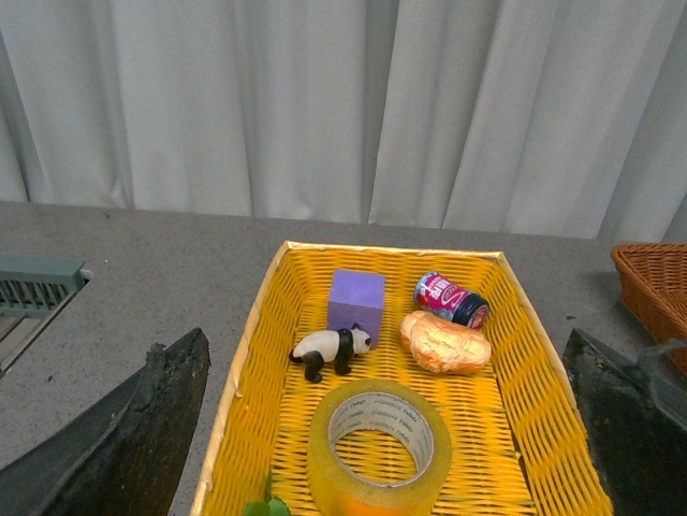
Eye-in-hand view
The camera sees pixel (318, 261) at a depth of 550 mm.
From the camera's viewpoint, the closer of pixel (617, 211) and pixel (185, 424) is pixel (185, 424).
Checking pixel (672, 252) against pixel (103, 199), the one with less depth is pixel (672, 252).
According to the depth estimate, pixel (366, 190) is 707 mm from the camera.
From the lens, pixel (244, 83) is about 622 mm away.
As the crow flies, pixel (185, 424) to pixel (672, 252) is 692 mm.
